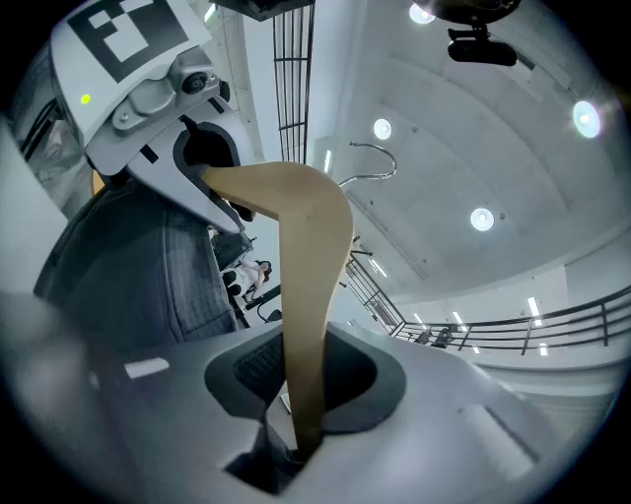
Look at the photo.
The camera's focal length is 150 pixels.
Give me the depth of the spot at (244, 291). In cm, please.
Approximately 244.6 centimeters.
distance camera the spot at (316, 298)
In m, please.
Its depth is about 0.092 meters.
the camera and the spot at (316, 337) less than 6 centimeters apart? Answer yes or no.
No
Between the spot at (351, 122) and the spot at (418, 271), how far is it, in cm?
They're about 580.4 centimeters apart.
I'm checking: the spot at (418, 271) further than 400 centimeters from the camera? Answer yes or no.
Yes
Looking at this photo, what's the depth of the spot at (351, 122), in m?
3.636 meters from the camera.
